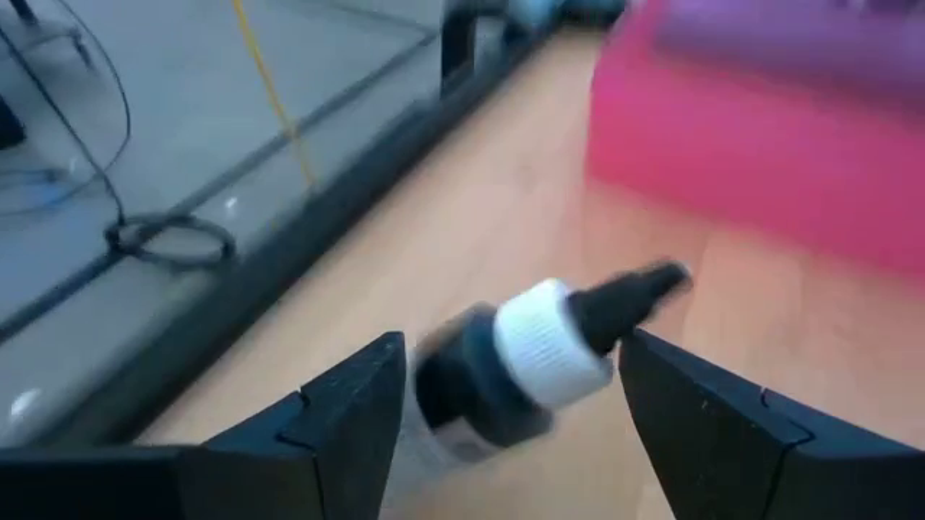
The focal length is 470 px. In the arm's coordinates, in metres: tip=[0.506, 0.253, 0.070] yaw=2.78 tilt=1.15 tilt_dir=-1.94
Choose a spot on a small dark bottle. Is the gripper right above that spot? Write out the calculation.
Small dark bottle: at (528, 360)
Going straight down, the gripper lands at: (509, 346)
Offset right in the image ~ 0.002 m
Offset up in the image ~ -0.013 m
Image right, in the arm's axes = (cos(yaw), sin(yaw)) = (cos(2.78), sin(2.78)) = (-0.935, 0.354)
Image up, in the arm's axes = (-sin(yaw), cos(yaw)) = (-0.354, -0.935)
Move = offset right * image right + offset up * image up = 0.002 * (-0.935, 0.354) + (-0.013) * (-0.354, -0.935) = (0.003, 0.013) m
Target = tip + move = (0.506, 0.253) + (0.003, 0.013) = (0.509, 0.266) m
Length of the move = sqrt(0.003**2 + 0.013**2) = 0.013 m
Lined up (within 0.02 m)? 0.013 < 0.02, so yes
